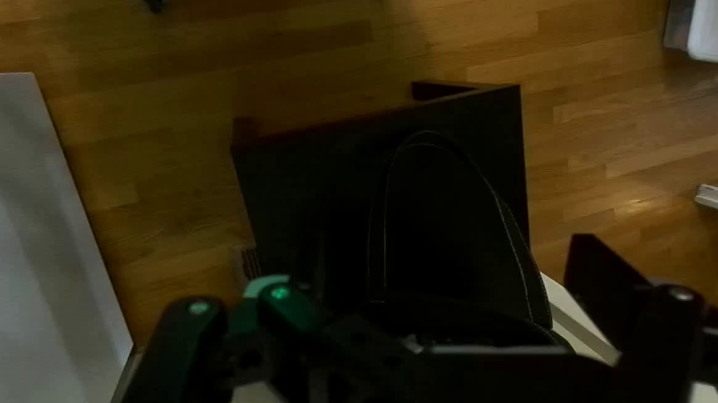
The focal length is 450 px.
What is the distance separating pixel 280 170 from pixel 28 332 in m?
0.511

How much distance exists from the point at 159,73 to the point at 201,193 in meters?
0.321

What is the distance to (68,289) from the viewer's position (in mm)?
958

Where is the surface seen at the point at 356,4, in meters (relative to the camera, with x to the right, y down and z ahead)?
(-0.007, -0.519, 1.189)

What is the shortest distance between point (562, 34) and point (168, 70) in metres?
1.124

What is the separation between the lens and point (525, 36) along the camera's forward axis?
4.377ft

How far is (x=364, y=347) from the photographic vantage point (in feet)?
0.288

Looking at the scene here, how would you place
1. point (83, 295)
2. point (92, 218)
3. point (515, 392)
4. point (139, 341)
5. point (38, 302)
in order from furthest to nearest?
point (139, 341)
point (92, 218)
point (83, 295)
point (38, 302)
point (515, 392)

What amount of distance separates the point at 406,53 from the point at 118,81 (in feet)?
2.434

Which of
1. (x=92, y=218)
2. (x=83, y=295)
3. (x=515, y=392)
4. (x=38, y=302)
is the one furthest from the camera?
(x=92, y=218)

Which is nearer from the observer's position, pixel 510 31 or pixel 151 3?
pixel 151 3

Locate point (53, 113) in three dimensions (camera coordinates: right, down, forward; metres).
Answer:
(-0.730, -0.210, 1.083)

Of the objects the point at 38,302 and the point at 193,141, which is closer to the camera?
the point at 38,302

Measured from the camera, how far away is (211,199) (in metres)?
1.236

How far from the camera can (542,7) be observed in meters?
1.321

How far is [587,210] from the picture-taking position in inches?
62.18

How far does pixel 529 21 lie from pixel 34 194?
132.4 centimetres

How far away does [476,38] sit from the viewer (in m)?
1.298

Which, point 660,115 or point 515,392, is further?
point 660,115

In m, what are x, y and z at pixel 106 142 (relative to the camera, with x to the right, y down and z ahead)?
(-0.629, -0.148, 1.131)

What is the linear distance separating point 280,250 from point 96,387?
0.544 m

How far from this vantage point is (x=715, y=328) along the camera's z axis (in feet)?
0.364

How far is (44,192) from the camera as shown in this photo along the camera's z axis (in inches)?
37.65
